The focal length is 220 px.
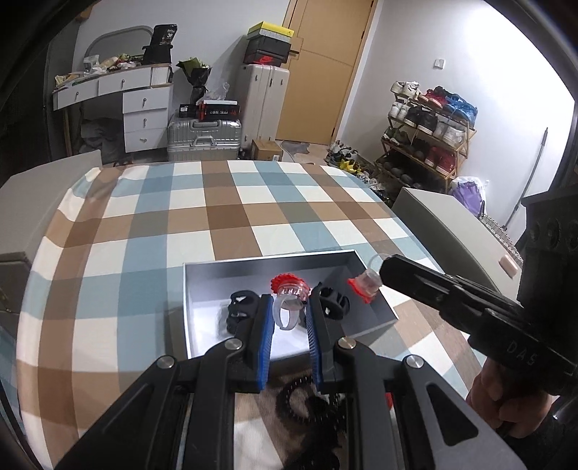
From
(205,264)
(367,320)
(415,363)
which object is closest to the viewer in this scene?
(415,363)

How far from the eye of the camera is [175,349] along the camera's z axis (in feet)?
0.582

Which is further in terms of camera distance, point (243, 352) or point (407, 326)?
point (407, 326)

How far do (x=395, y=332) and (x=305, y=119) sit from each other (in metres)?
2.306

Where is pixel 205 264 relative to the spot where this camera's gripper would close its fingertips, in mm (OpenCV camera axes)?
(-74, -20, 56)

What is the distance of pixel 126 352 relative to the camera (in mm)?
156

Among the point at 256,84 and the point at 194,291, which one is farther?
the point at 256,84

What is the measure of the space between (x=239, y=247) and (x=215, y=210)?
9.3 cm

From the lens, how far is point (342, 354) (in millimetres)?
72

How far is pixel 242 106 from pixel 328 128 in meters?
1.194

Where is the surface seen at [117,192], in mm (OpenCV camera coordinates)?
(-328, -104, 321)

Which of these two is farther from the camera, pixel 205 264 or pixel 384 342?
pixel 384 342

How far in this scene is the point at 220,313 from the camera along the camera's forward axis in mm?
218

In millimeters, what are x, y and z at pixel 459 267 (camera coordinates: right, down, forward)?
(364, 44, 375)

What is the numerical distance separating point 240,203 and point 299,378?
0.291 m

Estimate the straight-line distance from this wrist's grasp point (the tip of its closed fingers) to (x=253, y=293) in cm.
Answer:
8.9

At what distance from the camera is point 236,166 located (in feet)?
1.570

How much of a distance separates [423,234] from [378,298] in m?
0.355

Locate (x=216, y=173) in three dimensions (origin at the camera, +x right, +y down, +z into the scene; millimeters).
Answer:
(-156, -158, 440)

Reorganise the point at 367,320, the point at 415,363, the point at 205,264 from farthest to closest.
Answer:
the point at 367,320
the point at 205,264
the point at 415,363

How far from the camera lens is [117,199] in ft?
1.021

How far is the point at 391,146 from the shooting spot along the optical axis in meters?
1.466

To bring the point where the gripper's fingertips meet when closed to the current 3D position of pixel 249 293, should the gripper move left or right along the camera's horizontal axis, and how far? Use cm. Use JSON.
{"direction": "left", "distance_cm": 3.9}

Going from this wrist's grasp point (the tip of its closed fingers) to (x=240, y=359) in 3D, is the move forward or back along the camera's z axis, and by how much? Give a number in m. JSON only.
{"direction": "back", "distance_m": 0.057}

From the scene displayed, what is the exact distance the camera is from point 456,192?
42.83 inches

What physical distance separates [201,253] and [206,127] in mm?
1193

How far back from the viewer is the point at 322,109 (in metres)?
2.021
